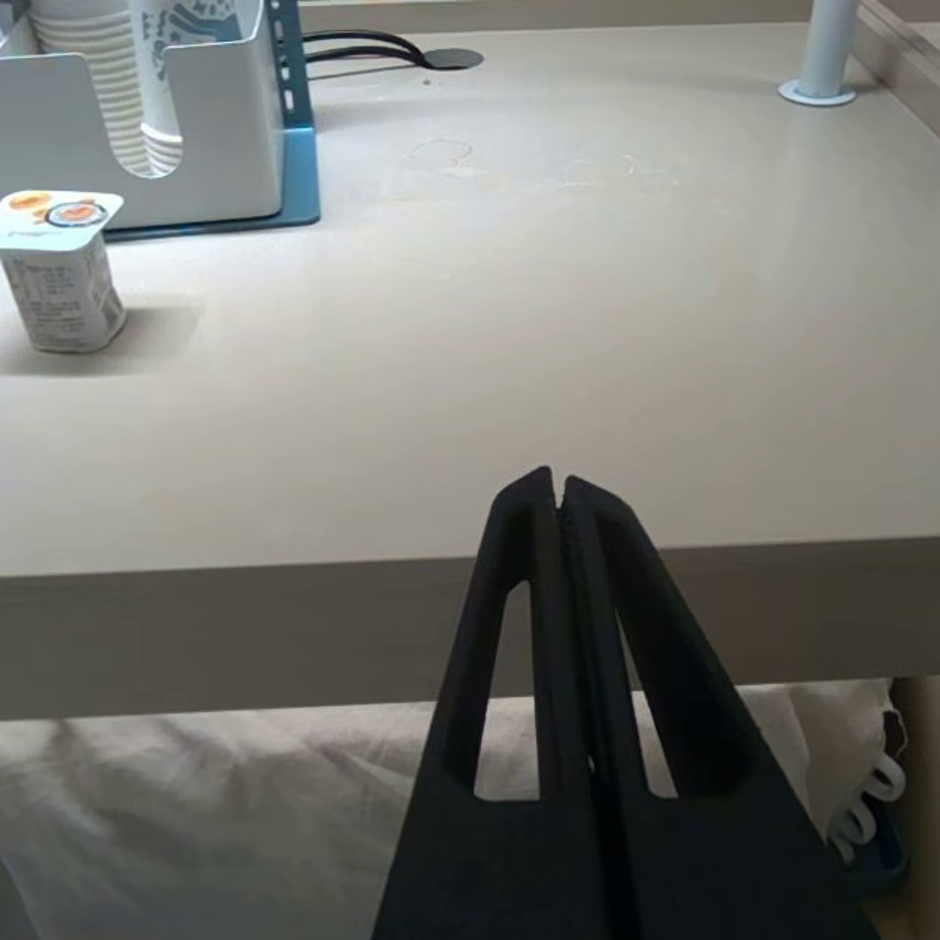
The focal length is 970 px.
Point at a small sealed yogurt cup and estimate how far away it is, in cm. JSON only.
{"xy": [58, 274], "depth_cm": 46.0}
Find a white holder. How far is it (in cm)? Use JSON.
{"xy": [11, 133], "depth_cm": 53.7}
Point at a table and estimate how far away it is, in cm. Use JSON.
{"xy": [474, 432], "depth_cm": 43.6}
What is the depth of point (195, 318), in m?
0.515
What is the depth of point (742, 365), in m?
0.473
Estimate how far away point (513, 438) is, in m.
0.434
